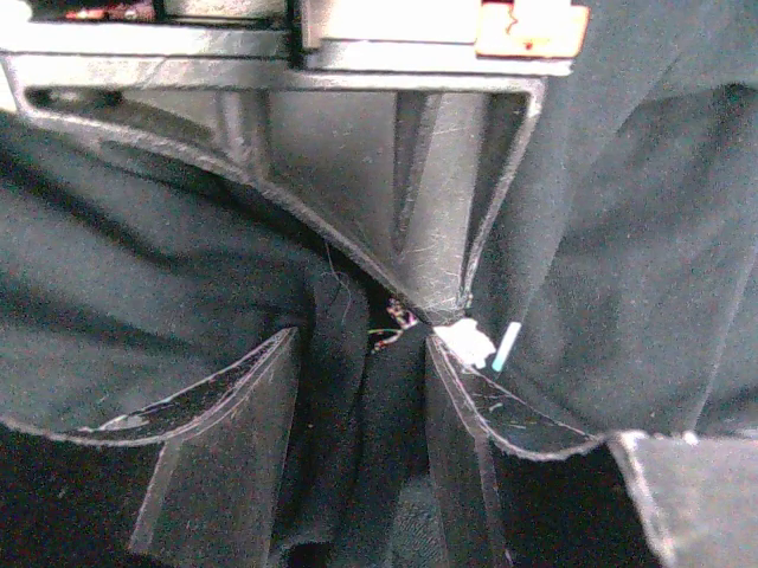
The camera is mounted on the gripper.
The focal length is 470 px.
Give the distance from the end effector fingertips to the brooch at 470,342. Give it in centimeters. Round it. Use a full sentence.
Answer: Measured at the fingertips, my distance to the brooch at 470,342 is 4 cm.
